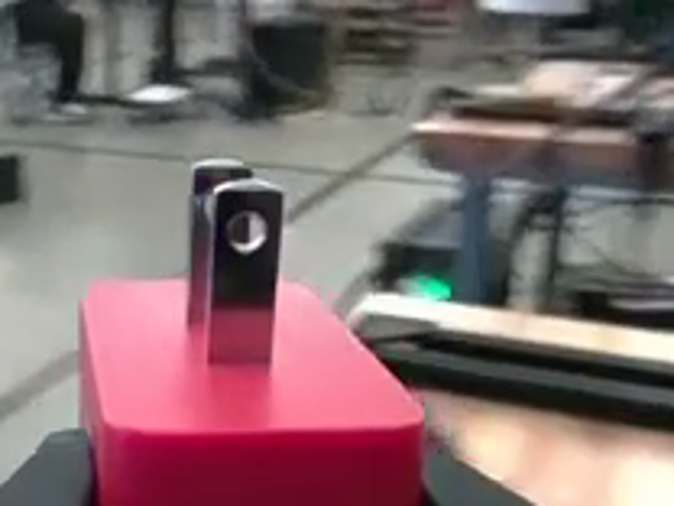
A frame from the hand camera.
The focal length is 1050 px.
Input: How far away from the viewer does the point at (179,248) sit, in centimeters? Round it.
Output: 394
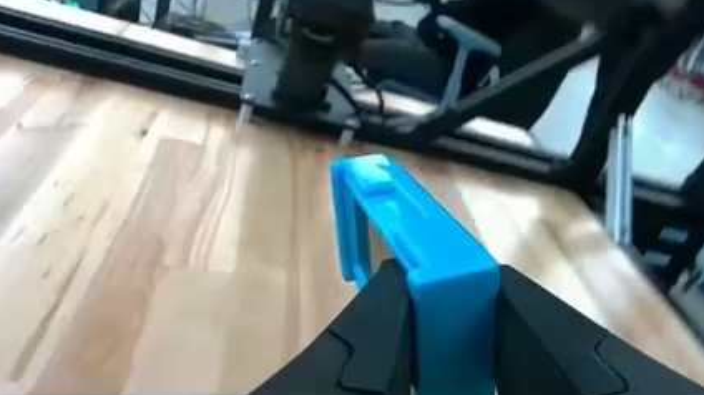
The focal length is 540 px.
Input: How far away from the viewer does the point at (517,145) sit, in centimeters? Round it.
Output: 72
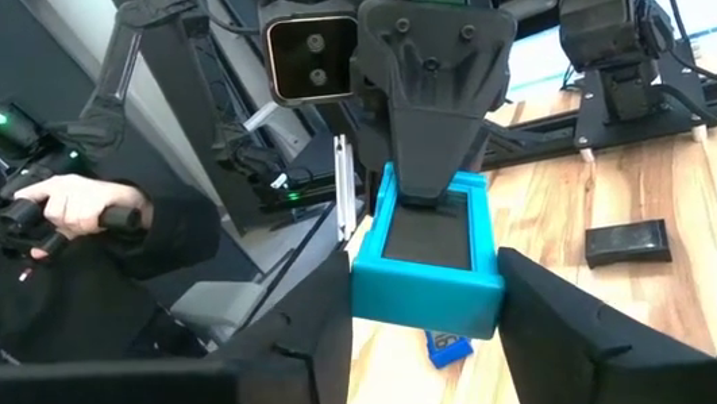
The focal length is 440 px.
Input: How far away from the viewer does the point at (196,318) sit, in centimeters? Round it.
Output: 89
